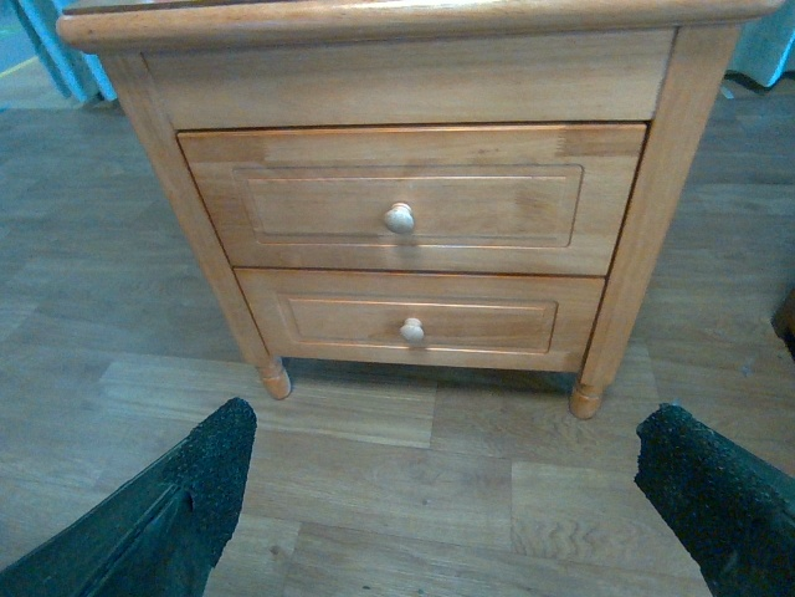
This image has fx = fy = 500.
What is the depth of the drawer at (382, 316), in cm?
54.7
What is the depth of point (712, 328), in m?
0.731
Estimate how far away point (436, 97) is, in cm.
35.9
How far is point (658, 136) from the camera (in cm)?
35.7
